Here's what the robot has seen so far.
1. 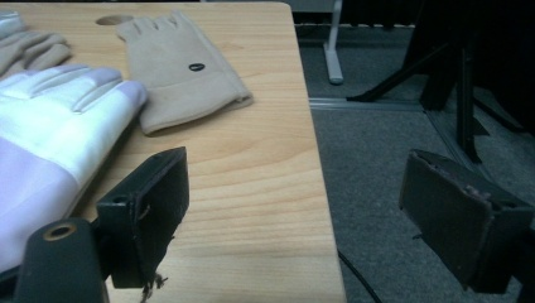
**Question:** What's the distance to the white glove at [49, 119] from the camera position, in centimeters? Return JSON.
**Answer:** {"answer_cm": 14.8}

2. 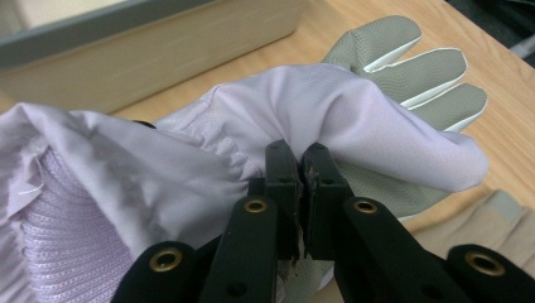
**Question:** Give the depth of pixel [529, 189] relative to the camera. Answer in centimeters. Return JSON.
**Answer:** {"answer_cm": 23.1}

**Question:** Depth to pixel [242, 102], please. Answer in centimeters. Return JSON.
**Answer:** {"answer_cm": 11.4}

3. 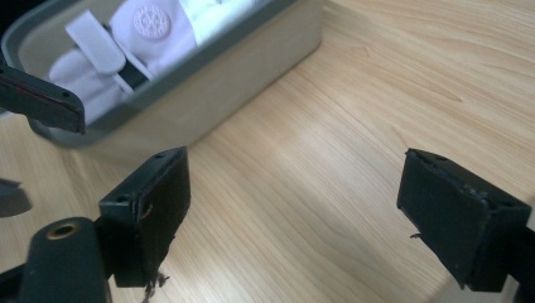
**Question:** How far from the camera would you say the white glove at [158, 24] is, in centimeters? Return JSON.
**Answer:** {"answer_cm": 24.1}

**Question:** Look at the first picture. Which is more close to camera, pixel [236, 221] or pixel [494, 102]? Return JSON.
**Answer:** {"answer": "pixel [236, 221]"}

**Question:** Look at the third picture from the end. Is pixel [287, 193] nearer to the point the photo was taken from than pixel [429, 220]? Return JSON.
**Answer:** {"answer": false}

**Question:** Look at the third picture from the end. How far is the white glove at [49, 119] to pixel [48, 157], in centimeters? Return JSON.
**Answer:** {"answer_cm": 2.9}

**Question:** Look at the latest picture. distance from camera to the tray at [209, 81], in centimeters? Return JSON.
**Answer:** {"answer_cm": 21.7}

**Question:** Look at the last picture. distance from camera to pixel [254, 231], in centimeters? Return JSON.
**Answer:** {"answer_cm": 21.2}

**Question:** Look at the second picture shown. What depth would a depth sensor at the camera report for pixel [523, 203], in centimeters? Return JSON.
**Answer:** {"answer_cm": 22.4}

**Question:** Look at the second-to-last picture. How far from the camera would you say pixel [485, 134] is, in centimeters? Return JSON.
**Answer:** {"answer_cm": 25.1}

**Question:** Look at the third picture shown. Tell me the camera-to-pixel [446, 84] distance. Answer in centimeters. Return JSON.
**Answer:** {"answer_cm": 24.2}

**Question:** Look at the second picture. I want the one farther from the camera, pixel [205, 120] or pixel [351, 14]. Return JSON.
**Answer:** {"answer": "pixel [351, 14]"}

